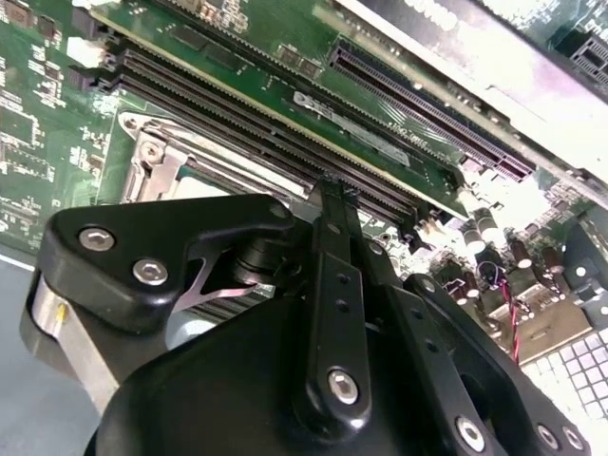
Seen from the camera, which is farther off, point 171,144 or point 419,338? point 171,144
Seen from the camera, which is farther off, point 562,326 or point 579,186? point 562,326
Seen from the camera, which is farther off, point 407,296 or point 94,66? point 94,66
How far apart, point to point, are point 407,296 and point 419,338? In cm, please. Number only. 1.5
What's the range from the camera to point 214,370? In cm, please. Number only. 6.3
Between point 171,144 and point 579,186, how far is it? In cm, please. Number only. 13.9
